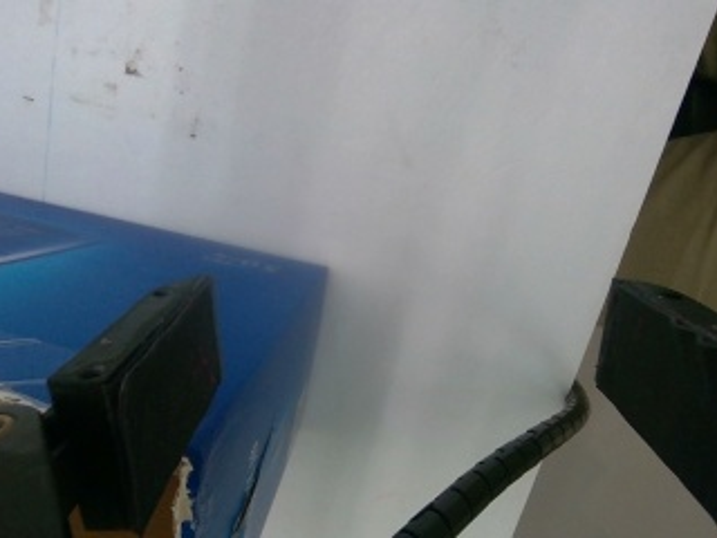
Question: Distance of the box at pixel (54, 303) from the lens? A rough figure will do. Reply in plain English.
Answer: The box at pixel (54, 303) has a depth from the camera of 13 centimetres.

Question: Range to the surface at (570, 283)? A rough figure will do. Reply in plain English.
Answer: Judging by eye, the surface at (570, 283) is 24 centimetres from the camera.

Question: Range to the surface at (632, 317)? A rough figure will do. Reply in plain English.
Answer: In this image, the depth of the surface at (632, 317) is roughly 9 centimetres.

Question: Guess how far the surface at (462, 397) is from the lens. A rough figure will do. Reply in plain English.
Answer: The distance from the camera to the surface at (462, 397) is 26 centimetres.

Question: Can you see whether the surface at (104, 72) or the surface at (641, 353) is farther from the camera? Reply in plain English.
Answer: Of the surface at (104, 72) and the surface at (641, 353), the one sitting further away is the surface at (104, 72).

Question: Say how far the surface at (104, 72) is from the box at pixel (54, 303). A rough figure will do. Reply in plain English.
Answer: Between the surface at (104, 72) and the box at pixel (54, 303), the distance is 16 centimetres.

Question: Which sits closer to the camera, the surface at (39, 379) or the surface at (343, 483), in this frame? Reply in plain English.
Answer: Depth-wise, of the surface at (39, 379) and the surface at (343, 483), the nearer is the surface at (39, 379).

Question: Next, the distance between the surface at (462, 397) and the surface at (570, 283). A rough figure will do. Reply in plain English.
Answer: The vector from the surface at (462, 397) to the surface at (570, 283) has a length of 8 centimetres.

